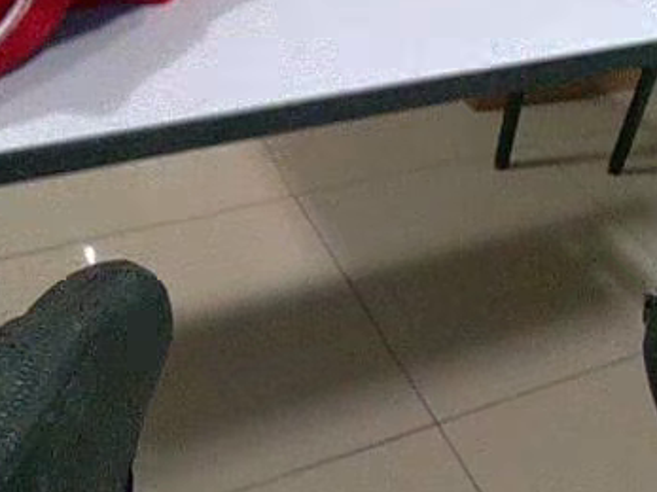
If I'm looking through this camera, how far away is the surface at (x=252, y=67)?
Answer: 12.9 inches
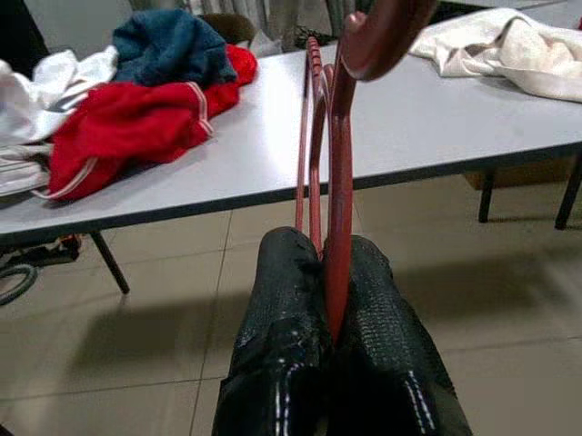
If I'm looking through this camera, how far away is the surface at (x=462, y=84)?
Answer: 20.4 inches
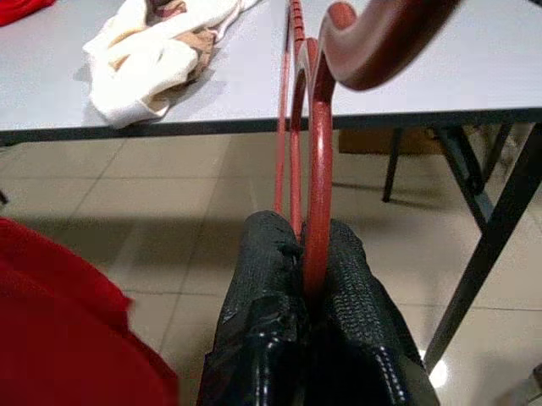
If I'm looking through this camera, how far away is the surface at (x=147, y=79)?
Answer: 12.5 inches
